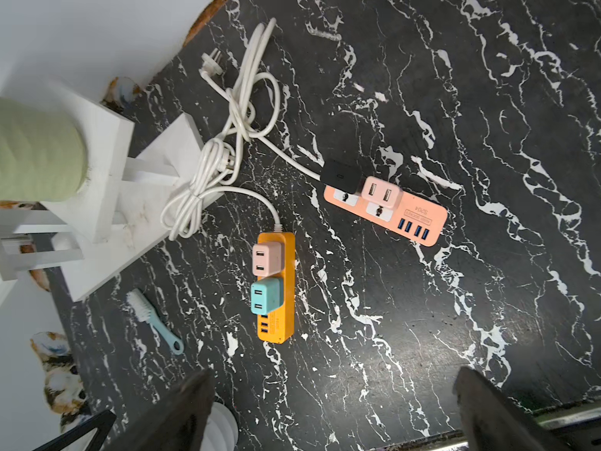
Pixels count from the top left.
end-effector offset to the black plug at (341,176) ... right 0.6 centimeters, up 1.0 centimeters, forward 23.4 centimeters
gripper advance to level with the orange socket strip at (277,323) ... 23.5 centimeters
the orange socket strip at (277,323) horizontal side vs hand ... left
TCP lateral offset to the pink plug at (266,252) ... left 9.2 centimeters
forward gap from fingertips along the gripper's pointing direction to the pink plug at (266,252) ... 23.3 centimeters
